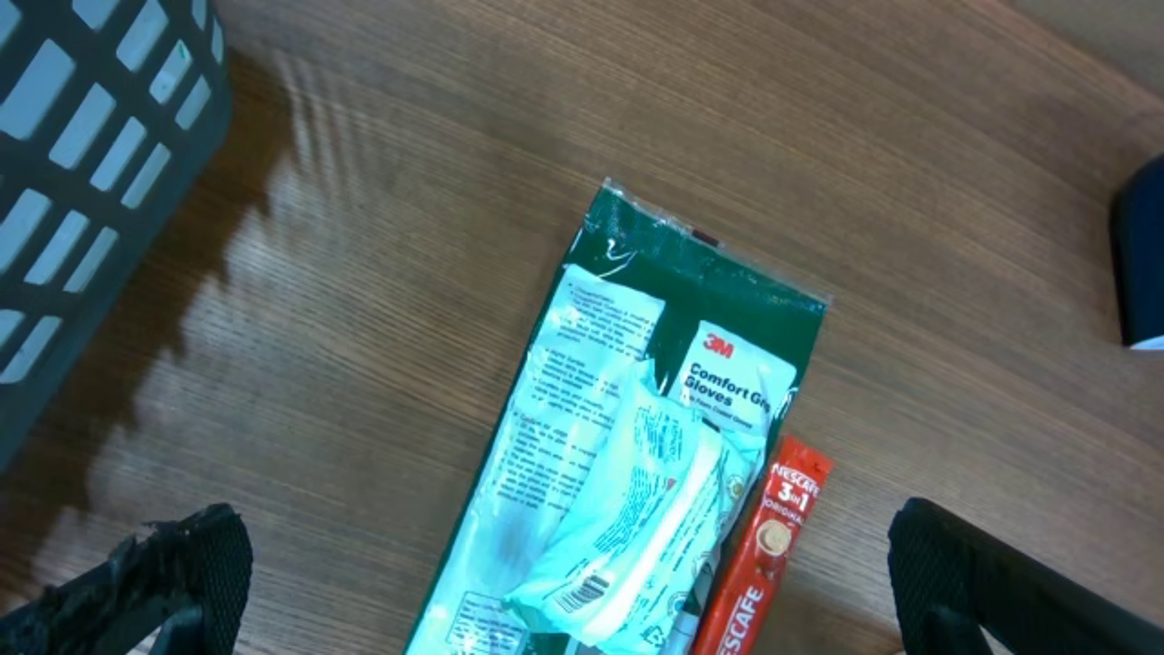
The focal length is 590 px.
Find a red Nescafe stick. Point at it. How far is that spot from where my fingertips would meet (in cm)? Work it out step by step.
Where the fingertips would meet: at (577, 537), depth ≈ 9.5 cm
Red Nescafe stick: at (797, 473), depth ≈ 30.3 cm
Forward = object depth - fingertip depth = 30.3 - 9.5 = 20.8 cm
Right of the fingertips ≈ 11.1 cm
Down from the fingertips ≈ 4.1 cm
Total distance = √(forward² + right² + down²) = √(20.8² + 11.1² + 4.1²) = 23.9 cm
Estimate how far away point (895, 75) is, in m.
0.360
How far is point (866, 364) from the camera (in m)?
0.331
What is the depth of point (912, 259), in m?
0.345
